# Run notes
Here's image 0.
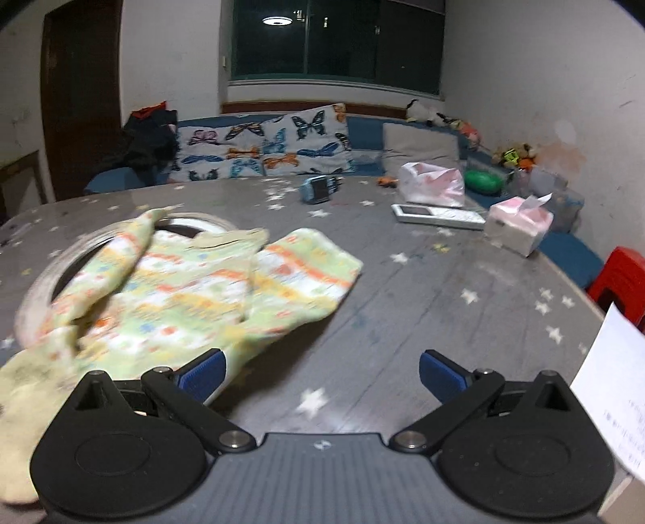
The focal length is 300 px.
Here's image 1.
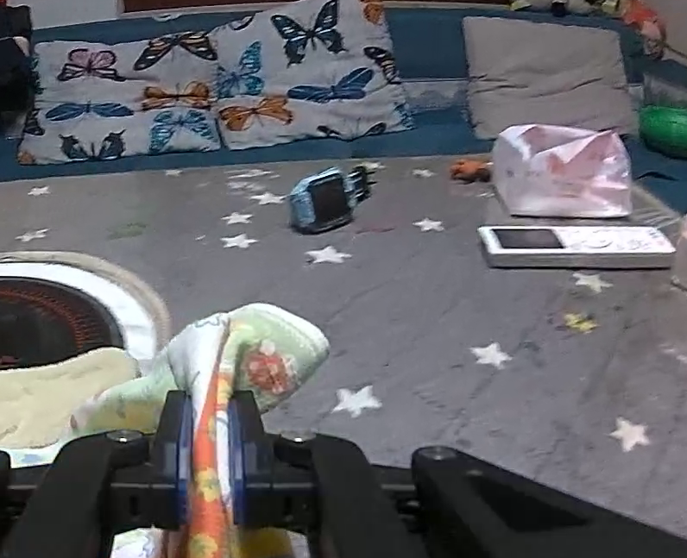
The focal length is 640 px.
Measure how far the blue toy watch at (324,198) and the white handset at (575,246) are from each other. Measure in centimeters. 20.1
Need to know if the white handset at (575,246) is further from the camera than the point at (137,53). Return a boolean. false
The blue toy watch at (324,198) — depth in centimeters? 50.9
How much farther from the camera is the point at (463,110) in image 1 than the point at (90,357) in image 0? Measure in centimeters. 195.0
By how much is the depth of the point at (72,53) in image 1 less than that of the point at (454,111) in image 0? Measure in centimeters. 52.9
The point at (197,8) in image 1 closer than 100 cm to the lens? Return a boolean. false
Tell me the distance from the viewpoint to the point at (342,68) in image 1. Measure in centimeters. 193.8
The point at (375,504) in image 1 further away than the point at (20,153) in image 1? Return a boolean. false
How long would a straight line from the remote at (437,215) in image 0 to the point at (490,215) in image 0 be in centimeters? 8.8
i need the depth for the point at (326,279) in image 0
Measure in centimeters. 29.3
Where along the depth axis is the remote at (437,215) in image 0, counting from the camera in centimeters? 44.7
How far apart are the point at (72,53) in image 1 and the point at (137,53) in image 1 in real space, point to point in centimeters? 22.3
